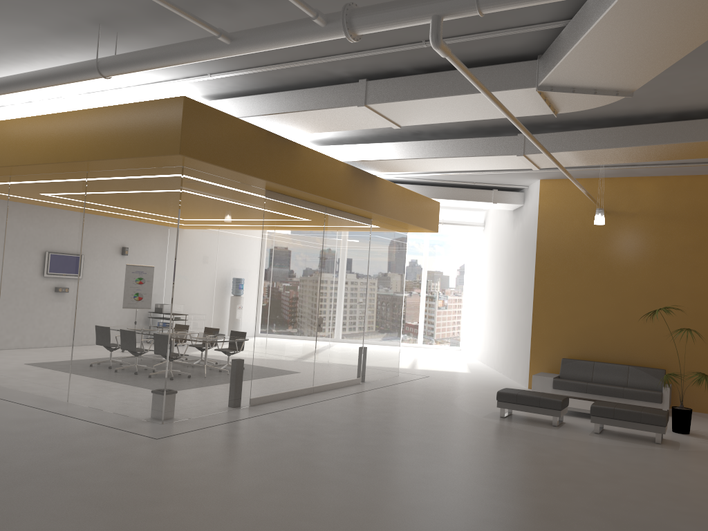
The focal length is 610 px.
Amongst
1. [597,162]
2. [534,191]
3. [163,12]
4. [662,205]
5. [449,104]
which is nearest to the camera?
[163,12]

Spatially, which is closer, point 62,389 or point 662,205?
point 62,389

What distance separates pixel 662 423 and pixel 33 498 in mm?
7737

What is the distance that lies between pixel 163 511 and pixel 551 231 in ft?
33.9

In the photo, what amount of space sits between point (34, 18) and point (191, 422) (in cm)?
504

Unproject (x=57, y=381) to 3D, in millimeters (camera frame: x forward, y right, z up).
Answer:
(8786, -4245, -1659)

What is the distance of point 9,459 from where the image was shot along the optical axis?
5.91 meters

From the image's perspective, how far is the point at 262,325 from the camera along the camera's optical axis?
9.41 meters

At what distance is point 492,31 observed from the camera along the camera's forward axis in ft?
19.8

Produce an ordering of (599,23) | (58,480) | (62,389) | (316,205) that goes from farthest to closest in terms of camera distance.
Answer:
(316,205), (62,389), (58,480), (599,23)

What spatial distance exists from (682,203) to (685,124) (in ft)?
14.4

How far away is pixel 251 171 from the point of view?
8259mm

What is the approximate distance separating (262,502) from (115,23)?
16.6ft

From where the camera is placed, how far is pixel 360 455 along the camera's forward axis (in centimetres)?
692

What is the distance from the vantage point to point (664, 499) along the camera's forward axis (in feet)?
19.9

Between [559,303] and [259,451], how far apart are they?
8214 millimetres

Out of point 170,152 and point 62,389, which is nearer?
point 170,152

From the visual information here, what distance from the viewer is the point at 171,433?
23.9 feet

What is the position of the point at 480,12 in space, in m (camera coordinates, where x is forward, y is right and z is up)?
(4.53, 0.94, 1.87)

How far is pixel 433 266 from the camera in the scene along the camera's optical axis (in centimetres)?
2125

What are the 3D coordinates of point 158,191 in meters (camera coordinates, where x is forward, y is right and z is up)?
(8.02, -2.56, 0.96)

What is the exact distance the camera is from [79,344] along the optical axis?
8602 millimetres

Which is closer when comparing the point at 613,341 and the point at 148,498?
the point at 148,498
